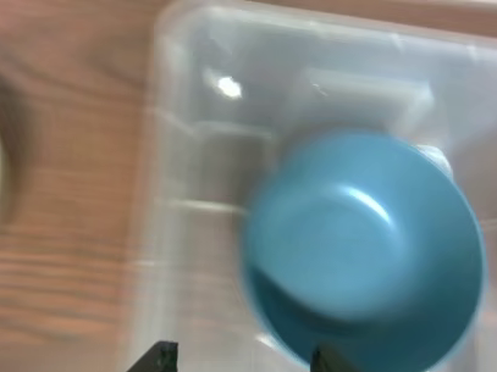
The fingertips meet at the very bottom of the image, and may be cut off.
how far forward must the claw go to be level with the light blue cup at 366,266
Answer: Approximately 0.191m.
Determine how far the end effector tips are from the container at 274,73.
Answer: Approximately 0.218m.
what sideways move puts the gripper in line with the light blue cup at 366,266?
Answer: Right 0.103m.
